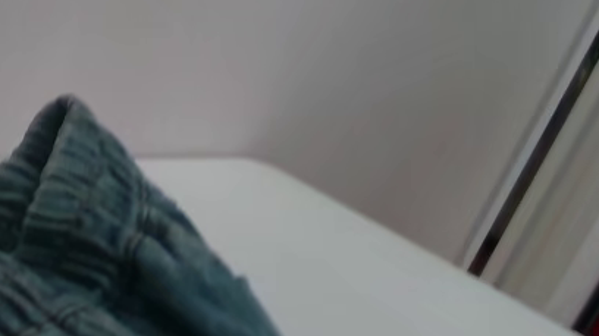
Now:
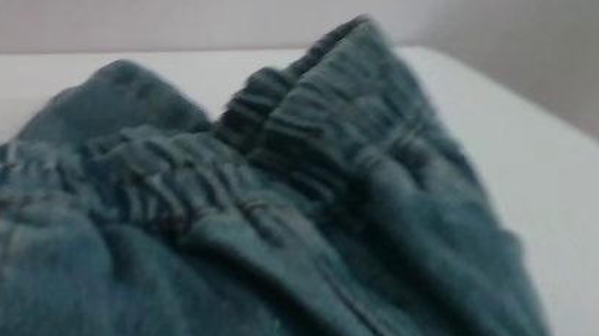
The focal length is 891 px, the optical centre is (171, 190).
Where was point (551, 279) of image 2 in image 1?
out of view
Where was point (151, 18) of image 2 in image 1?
out of view
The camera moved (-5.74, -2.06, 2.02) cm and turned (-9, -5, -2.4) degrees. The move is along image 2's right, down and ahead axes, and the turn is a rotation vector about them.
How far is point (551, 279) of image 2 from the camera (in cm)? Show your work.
Match in image 1: out of view, so can't triangulate
Estimated depth ≈ 39.8 cm
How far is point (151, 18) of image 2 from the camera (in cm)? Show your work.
Match in image 1: out of view, so can't triangulate
Estimated depth ≈ 46.8 cm
